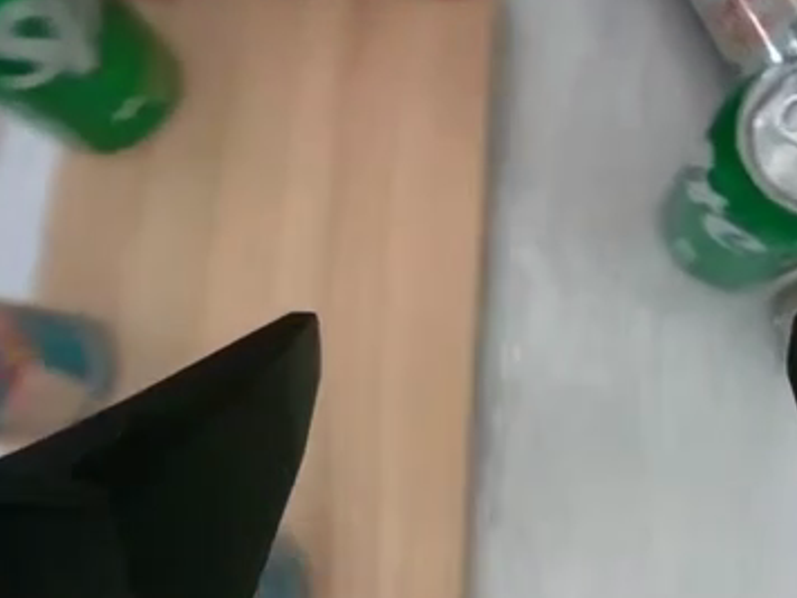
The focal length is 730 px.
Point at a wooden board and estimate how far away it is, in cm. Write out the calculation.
Location: (298, 200)
Edges: (42, 267), (478, 290)
Size in the image = sqrt((478 - 42)^2 + (290 - 267)^2) = 437 px
Real size ≈ 18.9 cm
Depth = focal length * real size / size in the image = 730 * 18.9 / 437 = 31.6 cm
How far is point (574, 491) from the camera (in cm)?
32.2
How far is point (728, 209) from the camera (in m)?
0.25
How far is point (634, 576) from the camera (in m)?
0.31
